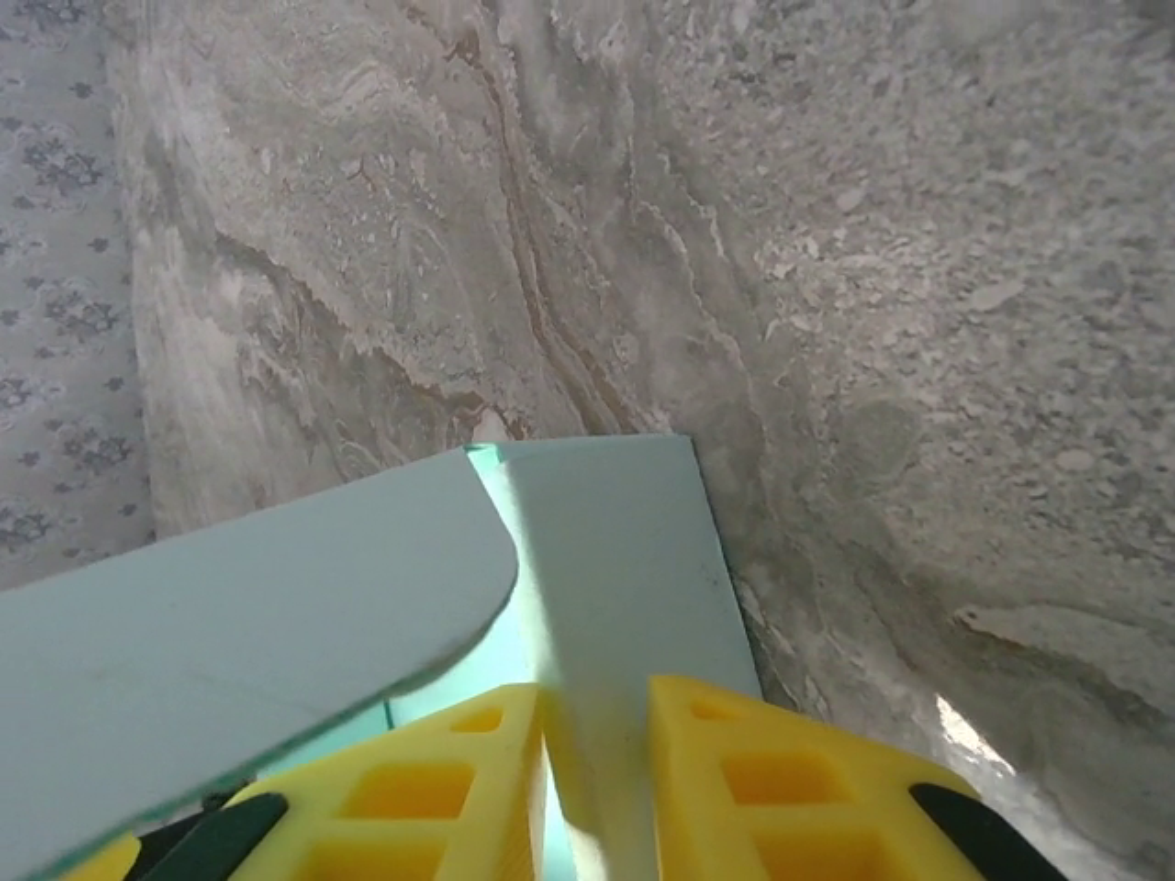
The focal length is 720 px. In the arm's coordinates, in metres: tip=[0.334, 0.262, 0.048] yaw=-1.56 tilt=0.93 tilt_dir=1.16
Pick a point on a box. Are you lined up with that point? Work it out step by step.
Box: pixel (615, 551)
Where the gripper would land if lowered straight down: (598, 712)
Offset right in the image: about -0.006 m (measured in the arm's xy plane; from this camera angle, the point appears right of the landing spot)
Offset up in the image: about 0.019 m
Image right, in the arm's axes = (cos(yaw), sin(yaw)) = (cos(-1.56), sin(-1.56)) = (0.011, -1.000)
Image up, in the arm's axes = (-sin(yaw), cos(yaw)) = (1.000, 0.011)
Move = offset right * image right + offset up * image up = -0.006 * (0.011, -1.000) + 0.019 * (1.000, 0.011) = (0.019, 0.006) m
New position = tip + move = (0.334, 0.262) + (0.019, 0.006) = (0.353, 0.268) m
Distance to move = sqrt(0.019^2 + 0.006^2) = 0.01992 m
Lined up (within 0.02 m)? 0.01992 < 0.02, so yes
